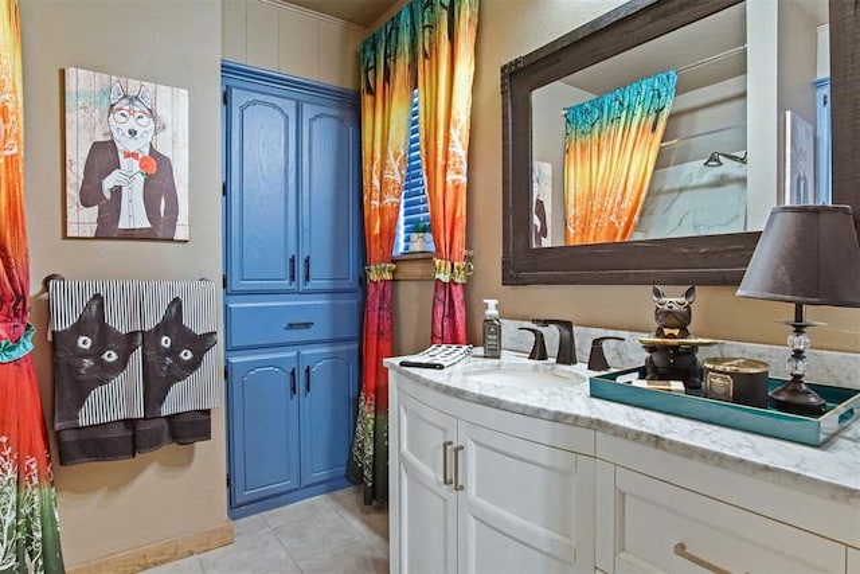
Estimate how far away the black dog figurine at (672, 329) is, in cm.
114.2
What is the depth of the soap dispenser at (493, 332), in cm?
171.0
